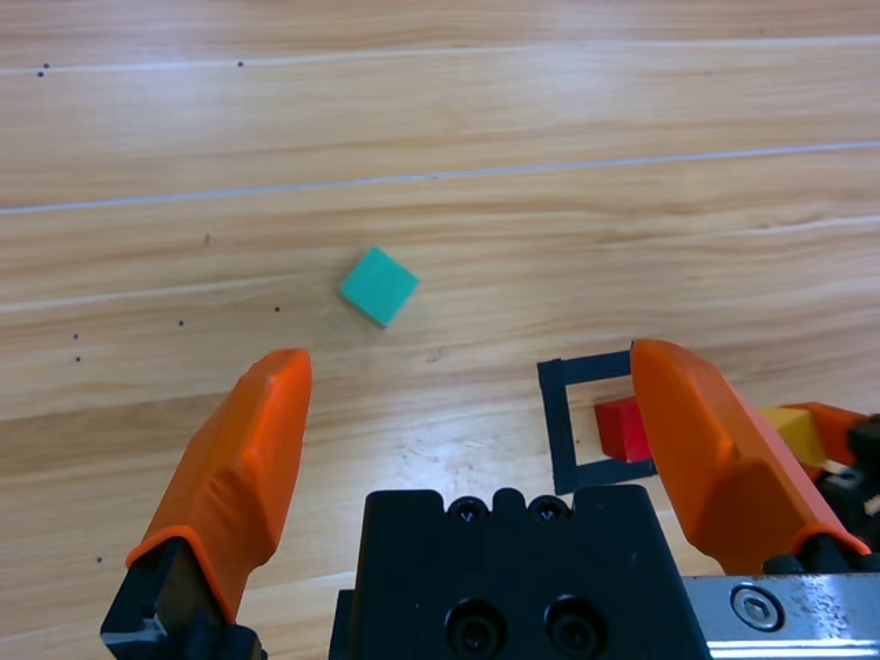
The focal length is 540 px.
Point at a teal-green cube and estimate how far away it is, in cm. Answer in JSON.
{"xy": [380, 285], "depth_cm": 36.6}
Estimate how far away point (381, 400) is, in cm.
40.2
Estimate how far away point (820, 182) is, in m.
0.47
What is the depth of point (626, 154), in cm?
44.8
